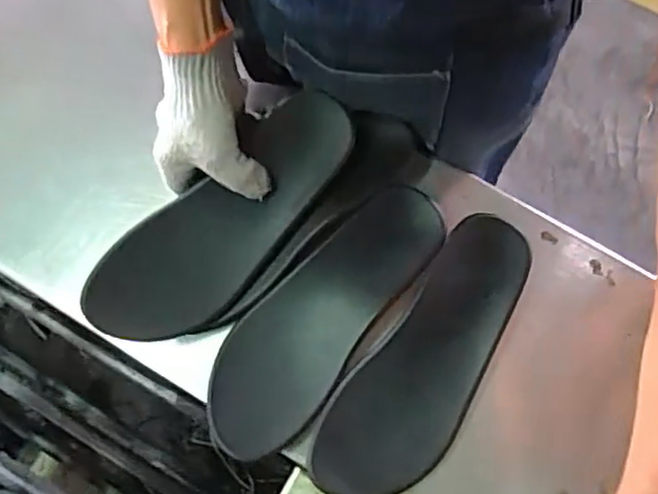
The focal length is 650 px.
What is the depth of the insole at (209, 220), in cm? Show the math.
Edges: (107, 334), (340, 106)
Actual size ≈ 27.2 cm
Apparent size = √((340 - 107)² + (334 - 106)²) = 326 px
Depth = focal length × actual size / apparent size = 650 × 27.2 / 326 = 54.2 cm
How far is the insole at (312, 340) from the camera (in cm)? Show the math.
Edges: (410, 187), (219, 447)
Actual size ≈ 27.0 cm
Apparent size = √((410 - 219)² + (447 - 187)²) = 323 px
Depth = focal length × actual size / apparent size = 650 × 27.0 / 323 = 54.3 cm
